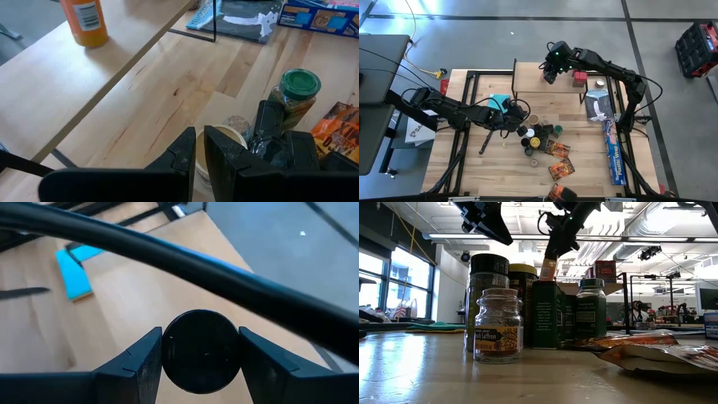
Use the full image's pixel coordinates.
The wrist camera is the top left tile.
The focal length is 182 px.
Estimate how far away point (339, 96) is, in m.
0.323
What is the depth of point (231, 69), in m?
0.398
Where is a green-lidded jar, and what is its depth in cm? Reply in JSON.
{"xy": [294, 96], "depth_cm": 22.6}
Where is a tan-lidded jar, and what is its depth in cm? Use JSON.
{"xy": [200, 152], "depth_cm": 19.1}
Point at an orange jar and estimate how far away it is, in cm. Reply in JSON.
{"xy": [84, 21], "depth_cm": 24.1}
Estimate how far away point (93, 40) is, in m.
0.260
